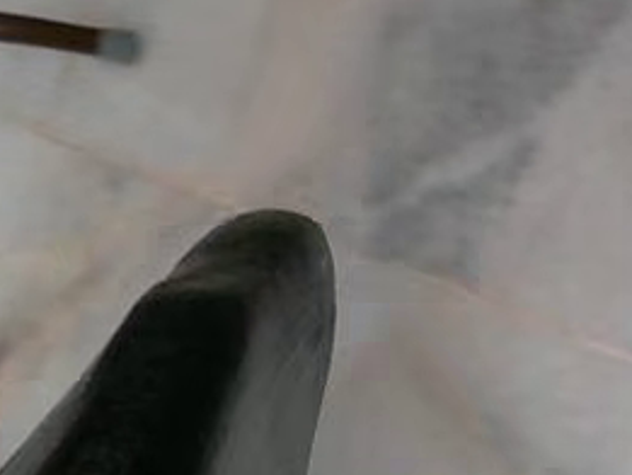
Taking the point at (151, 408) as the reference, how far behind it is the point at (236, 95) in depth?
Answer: Approximately 69.8 cm
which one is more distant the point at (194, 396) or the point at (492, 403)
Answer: The point at (492, 403)
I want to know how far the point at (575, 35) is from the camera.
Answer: Approximately 68.1 cm
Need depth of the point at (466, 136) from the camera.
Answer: Approximately 69.1 cm
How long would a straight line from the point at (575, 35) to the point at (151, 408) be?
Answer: Approximately 66.6 cm
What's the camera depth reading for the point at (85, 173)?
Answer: Approximately 79.1 cm
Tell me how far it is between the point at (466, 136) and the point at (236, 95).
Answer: Approximately 18.6 cm
